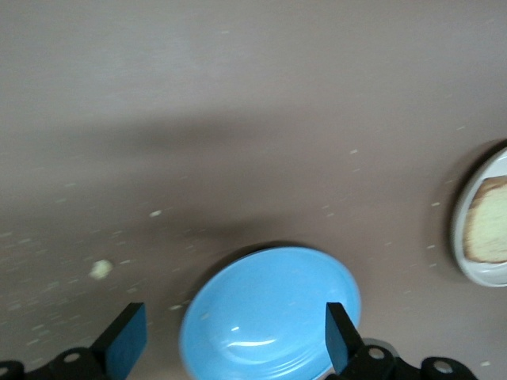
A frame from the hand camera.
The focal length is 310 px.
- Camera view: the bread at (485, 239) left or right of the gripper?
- Right
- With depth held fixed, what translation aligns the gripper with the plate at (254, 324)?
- 0.8 centimeters to the right, 10.3 centimeters down
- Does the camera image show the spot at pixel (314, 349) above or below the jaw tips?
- Below
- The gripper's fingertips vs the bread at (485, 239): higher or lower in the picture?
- Lower
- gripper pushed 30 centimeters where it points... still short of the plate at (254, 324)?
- No
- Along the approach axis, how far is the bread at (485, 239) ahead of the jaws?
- 21.0 centimeters
